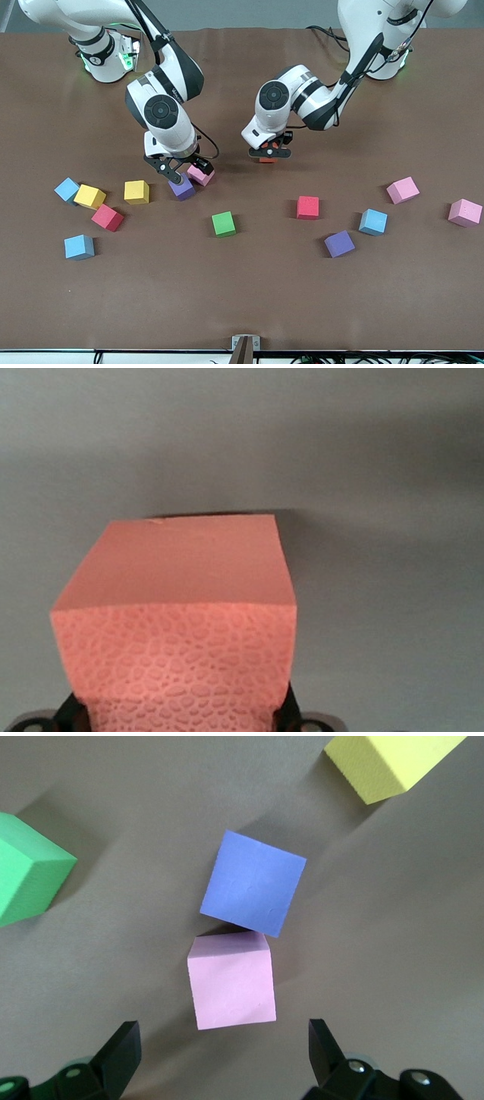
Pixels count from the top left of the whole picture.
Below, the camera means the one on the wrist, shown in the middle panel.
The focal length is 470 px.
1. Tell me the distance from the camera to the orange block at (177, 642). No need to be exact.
about 12 centimeters
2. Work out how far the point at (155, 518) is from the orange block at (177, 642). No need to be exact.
about 8 centimeters
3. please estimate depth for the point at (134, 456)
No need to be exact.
about 18 centimeters
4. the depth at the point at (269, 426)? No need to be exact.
about 18 centimeters
